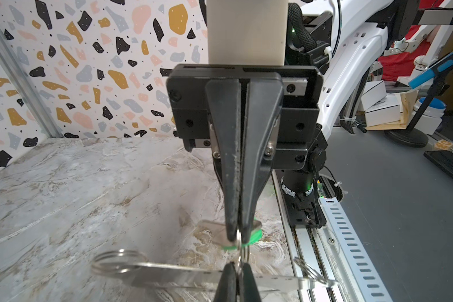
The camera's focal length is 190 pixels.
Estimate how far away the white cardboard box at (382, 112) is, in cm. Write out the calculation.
Physical size ≈ 7.3 cm
Endpoints: (380, 100), (384, 123)
Size in pixels = √((384 - 380)² + (123 - 100)²) = 23 px
Depth = focal length × physical size / size in pixels = 190 × 7.3 / 23 = 60.3 cm
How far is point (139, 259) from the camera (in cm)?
32.5
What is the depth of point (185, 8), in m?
0.520
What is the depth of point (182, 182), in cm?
47.3
